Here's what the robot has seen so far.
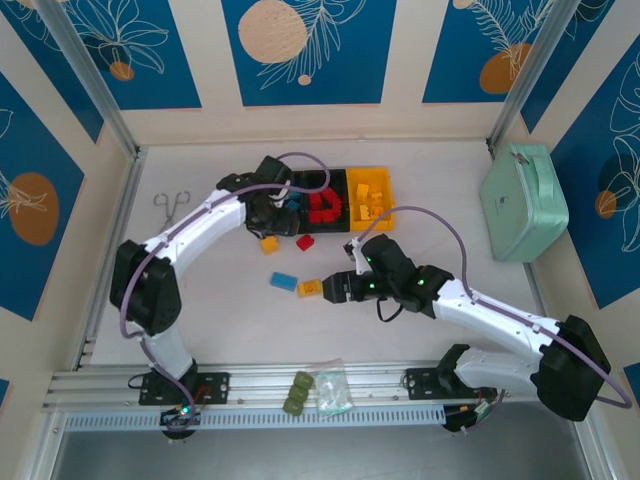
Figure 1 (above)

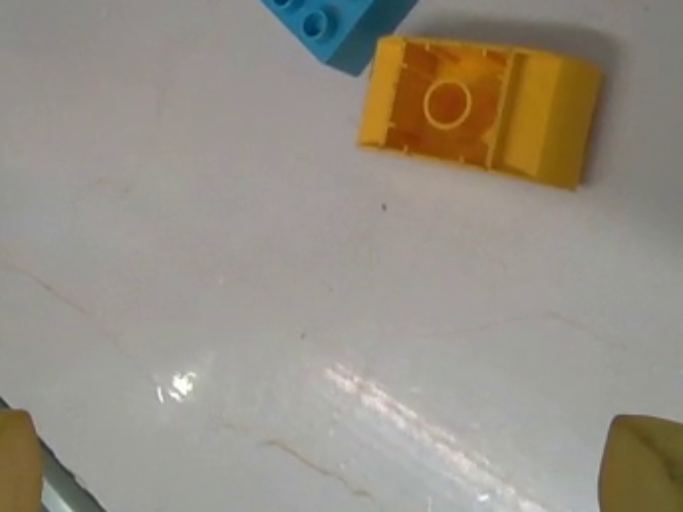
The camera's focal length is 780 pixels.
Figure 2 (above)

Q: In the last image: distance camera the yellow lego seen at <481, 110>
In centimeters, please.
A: 19.5 cm
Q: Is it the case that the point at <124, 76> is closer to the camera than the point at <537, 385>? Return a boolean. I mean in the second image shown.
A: false
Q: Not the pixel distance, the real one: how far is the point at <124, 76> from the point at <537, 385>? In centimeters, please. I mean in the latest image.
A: 19.0 cm
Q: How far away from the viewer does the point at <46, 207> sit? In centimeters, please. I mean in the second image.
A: 31.7 cm
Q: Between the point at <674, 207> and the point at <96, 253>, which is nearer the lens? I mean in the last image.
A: the point at <674, 207>
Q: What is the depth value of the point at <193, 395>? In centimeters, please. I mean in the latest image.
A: 27.0 cm
